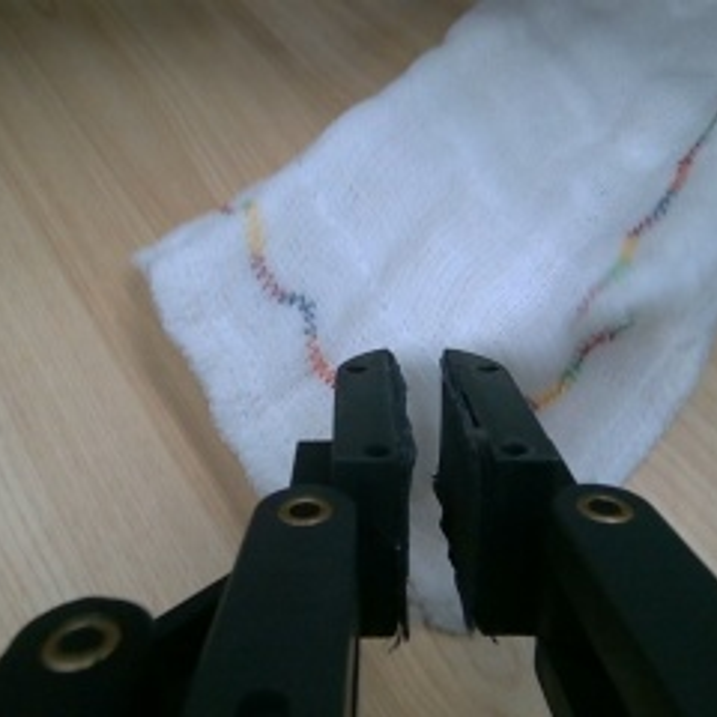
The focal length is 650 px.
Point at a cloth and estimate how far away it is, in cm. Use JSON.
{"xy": [551, 204], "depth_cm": 18.8}
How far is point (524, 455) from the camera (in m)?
0.078
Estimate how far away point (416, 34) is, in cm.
23.4
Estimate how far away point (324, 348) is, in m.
0.158
